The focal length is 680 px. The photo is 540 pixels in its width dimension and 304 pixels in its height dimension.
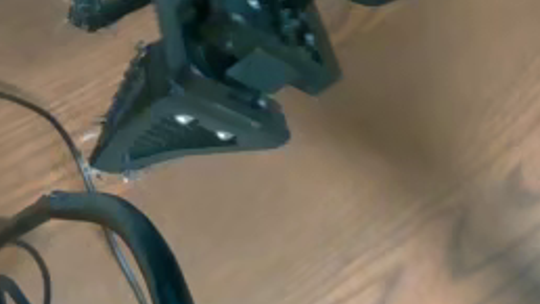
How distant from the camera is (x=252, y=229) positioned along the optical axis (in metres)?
0.549

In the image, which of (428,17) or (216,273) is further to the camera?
(428,17)

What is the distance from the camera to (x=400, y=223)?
59.4cm

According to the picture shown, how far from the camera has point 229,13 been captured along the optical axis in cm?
21.6

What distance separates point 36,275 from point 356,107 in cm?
30.7

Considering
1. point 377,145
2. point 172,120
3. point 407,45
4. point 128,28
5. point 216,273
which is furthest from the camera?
point 407,45

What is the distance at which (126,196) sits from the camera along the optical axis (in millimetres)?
524

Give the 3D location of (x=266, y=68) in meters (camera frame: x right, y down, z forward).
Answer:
(-0.002, -0.029, 0.237)

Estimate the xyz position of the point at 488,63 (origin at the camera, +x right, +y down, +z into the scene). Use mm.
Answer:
(205, -83, 674)

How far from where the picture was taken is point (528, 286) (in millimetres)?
614

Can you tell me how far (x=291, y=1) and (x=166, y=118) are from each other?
0.062 meters

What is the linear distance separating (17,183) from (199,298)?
0.540 ft

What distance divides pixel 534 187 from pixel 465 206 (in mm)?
76

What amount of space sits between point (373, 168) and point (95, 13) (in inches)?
13.54

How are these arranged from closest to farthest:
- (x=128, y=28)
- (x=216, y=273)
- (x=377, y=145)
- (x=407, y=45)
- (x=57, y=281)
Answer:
(x=57, y=281), (x=216, y=273), (x=128, y=28), (x=377, y=145), (x=407, y=45)

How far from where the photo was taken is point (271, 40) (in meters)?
0.228

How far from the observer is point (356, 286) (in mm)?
564

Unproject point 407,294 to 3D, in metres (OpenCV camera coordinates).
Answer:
(0.111, 0.117, 0.575)

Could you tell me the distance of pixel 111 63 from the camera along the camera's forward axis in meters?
0.553

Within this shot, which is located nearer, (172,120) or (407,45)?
(172,120)

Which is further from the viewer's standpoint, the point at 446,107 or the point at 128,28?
the point at 446,107

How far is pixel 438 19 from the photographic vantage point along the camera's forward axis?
26.50 inches

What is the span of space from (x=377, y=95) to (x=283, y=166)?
0.117 metres
